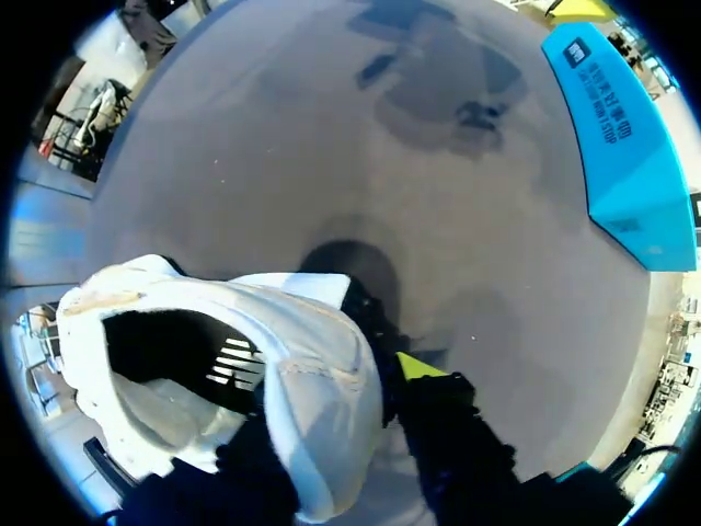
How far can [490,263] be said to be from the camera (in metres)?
0.152

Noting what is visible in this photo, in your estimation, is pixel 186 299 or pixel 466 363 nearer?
pixel 186 299

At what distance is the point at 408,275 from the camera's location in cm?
14.9

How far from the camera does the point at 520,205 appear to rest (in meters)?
0.154

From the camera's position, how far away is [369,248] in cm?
14.8

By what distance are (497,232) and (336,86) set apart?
17.6 centimetres

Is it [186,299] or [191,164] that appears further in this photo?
[191,164]

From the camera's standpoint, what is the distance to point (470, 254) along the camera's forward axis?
15.1 cm

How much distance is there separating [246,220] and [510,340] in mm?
220

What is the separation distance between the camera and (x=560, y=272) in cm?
15.6

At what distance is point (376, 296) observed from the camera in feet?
0.485

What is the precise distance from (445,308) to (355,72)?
0.683 ft

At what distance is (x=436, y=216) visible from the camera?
150mm

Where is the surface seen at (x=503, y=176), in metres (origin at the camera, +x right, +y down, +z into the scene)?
(0.111, -0.075, 0.153)

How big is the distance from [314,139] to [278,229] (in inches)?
2.78

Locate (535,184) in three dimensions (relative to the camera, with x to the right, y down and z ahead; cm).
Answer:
(15.0, -7.6, 15.5)

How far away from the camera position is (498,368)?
0.501 feet

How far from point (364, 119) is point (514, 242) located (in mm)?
149

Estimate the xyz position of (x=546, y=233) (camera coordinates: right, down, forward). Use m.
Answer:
(0.157, -0.031, 0.155)

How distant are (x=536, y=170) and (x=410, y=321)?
0.586 feet
